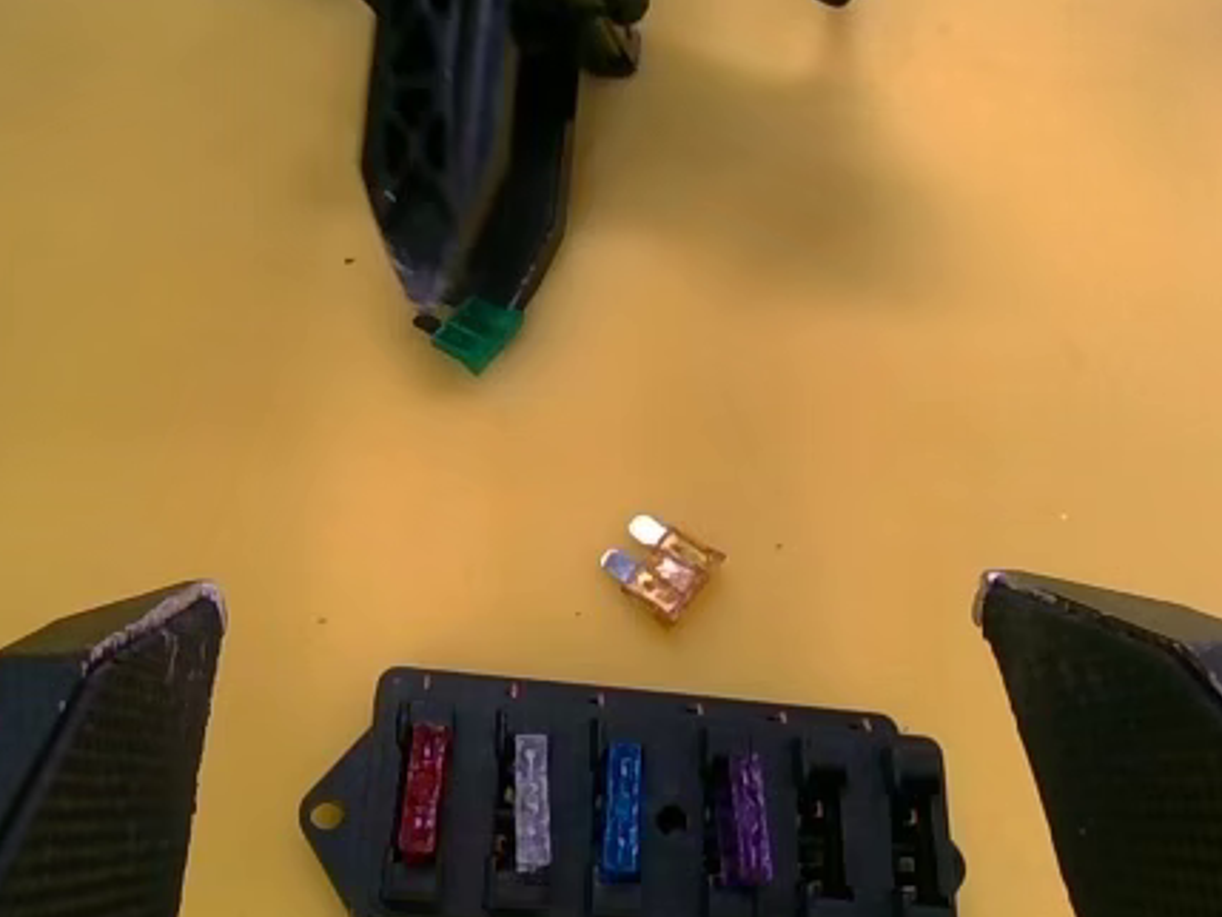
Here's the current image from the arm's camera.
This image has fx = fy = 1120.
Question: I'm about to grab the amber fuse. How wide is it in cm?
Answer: 1.7

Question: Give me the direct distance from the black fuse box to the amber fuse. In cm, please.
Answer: 5.8

